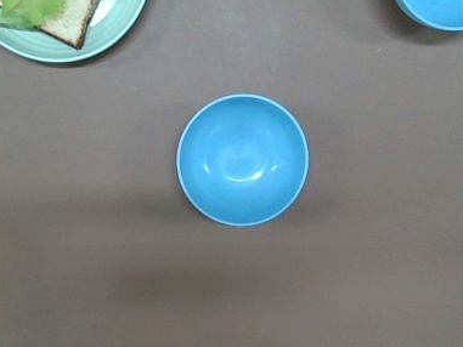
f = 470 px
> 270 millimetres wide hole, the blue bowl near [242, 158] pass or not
yes
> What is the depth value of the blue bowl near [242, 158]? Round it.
I'd estimate 51 centimetres.
